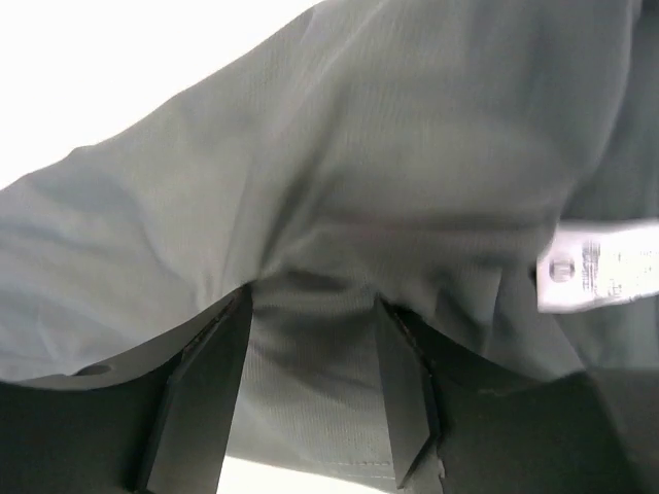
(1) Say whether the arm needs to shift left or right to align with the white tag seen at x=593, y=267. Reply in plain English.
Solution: The white tag seen at x=593, y=267 lies to the gripper's right.
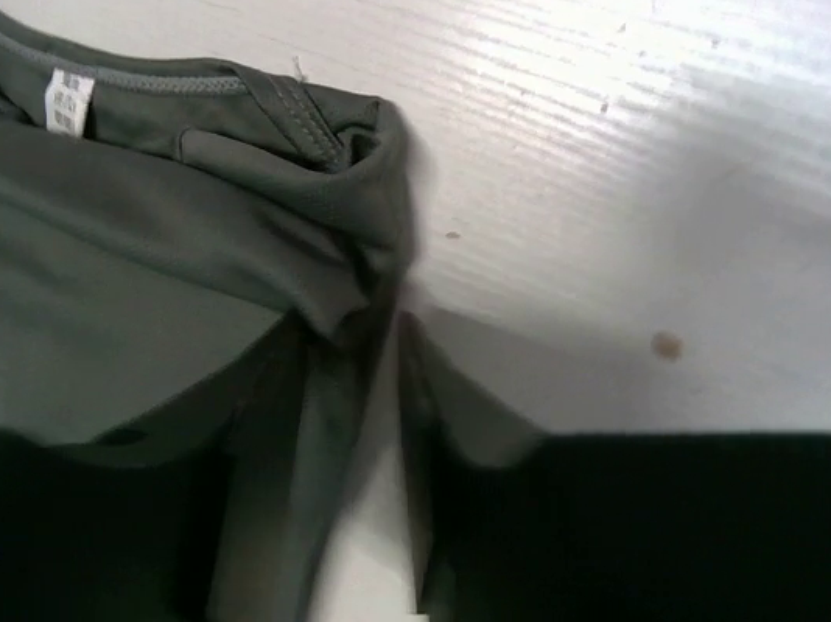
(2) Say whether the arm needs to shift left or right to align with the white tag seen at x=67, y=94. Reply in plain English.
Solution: The white tag seen at x=67, y=94 lies to the gripper's left.
